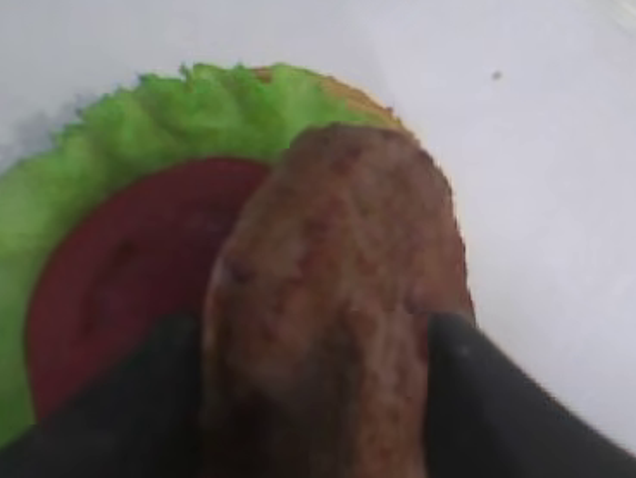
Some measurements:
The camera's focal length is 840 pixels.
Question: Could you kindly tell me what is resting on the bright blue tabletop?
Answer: The surface is white, not blue.

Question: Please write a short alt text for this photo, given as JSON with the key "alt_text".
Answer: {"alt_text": "A gripper's dark fingers around a brown patty above a red slice and green lettuce on a white surface"}

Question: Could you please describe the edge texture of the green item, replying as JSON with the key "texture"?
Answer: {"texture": "ruffled"}

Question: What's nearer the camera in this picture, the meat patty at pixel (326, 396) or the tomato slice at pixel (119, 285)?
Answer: The meat patty.

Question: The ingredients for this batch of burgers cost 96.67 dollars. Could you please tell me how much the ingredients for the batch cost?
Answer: The ingredients for the batch cost 96.67 dollars.

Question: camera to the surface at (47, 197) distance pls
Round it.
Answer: Approx. 18 centimetres.

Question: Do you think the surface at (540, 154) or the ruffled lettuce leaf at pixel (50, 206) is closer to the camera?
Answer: The ruffled lettuce leaf at pixel (50, 206).

